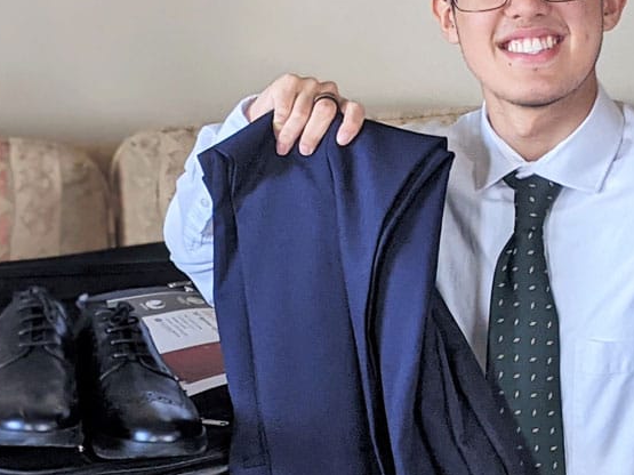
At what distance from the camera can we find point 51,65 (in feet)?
6.48

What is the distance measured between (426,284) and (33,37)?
113 cm

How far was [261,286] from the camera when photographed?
3.63 ft

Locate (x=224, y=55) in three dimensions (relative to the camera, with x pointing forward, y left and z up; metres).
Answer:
(2.03, 0.17, 0.33)

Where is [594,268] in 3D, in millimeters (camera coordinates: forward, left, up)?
(1225, -305, -35)

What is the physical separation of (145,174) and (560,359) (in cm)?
87

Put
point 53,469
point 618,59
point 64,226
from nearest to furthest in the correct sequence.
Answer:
point 53,469
point 64,226
point 618,59

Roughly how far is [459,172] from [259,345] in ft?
1.10

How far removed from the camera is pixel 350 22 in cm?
208

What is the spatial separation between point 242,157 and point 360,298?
0.58ft

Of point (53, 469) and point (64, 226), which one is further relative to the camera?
point (64, 226)

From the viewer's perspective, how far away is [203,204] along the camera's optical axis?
1.16 m

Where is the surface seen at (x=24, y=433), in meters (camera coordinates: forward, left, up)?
(1.07, 0.27, -0.18)

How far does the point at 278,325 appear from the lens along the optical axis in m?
1.10

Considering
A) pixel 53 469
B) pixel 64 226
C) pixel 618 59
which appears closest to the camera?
pixel 53 469

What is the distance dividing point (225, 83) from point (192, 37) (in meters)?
0.10

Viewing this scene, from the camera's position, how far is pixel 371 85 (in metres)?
2.11

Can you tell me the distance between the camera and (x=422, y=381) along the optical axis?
3.61 feet

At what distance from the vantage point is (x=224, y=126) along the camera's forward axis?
3.81 ft

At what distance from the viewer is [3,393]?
1.09 m

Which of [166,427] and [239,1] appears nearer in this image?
[166,427]

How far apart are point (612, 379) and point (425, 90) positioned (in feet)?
3.35

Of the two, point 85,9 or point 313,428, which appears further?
point 85,9
